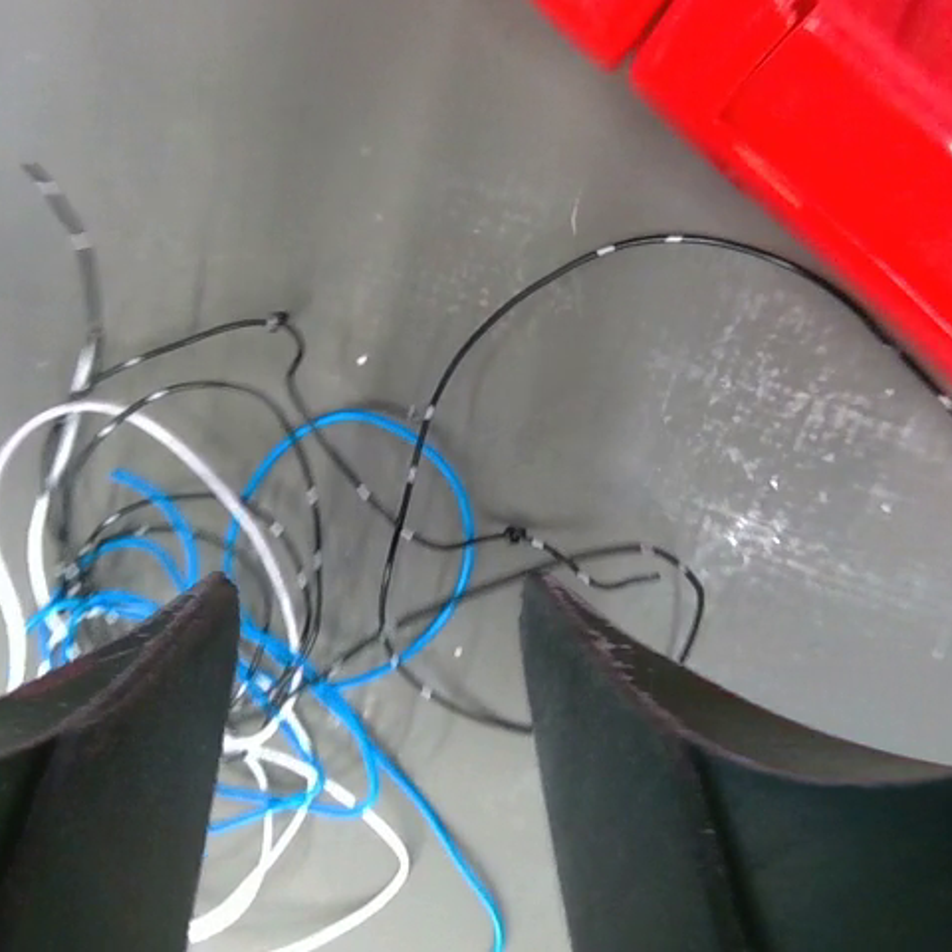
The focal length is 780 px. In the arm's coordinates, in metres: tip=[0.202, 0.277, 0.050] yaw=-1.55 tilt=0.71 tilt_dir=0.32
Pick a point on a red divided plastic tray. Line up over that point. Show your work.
Red divided plastic tray: pixel (867, 118)
Spot straight below the gripper: (417, 539)
Error right in the picture ≈ 0.072 m
Error up in the picture ≈ 0.079 m
Picture right, in the arm's axes = (cos(yaw), sin(yaw)) = (cos(-1.55), sin(-1.55)) = (0.021, -1.000)
Picture up, in the arm's axes = (-sin(yaw), cos(yaw)) = (1.000, 0.021)
Move = error right × picture right + error up × picture up = 0.072 × (0.021, -1.000) + 0.079 × (1.000, 0.021) = (0.081, -0.070) m
Target = tip + move = (0.202, 0.277) + (0.081, -0.070) = (0.283, 0.207) m
Distance to move = √(0.081² + (-0.070)²) = 0.107 m
Lined up before moving (within 0.02 m)? 0.107 ≥ 0.02, so no
